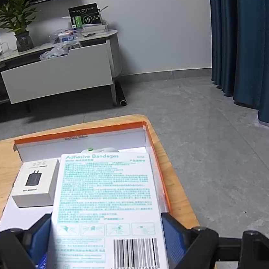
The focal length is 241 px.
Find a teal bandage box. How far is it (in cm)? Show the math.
Position in the image: (107, 208)
Edges: (52, 214), (160, 213)
Size in pixels = sqrt((160 - 52)^2 + (214 - 213)^2) = 108 px
Physical size: about 6.3 cm
Depth = focal length * physical size / size in pixels = 241 * 6.3 / 108 = 14.1 cm
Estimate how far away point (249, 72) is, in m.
1.13
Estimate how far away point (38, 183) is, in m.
0.33
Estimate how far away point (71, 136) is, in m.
0.40
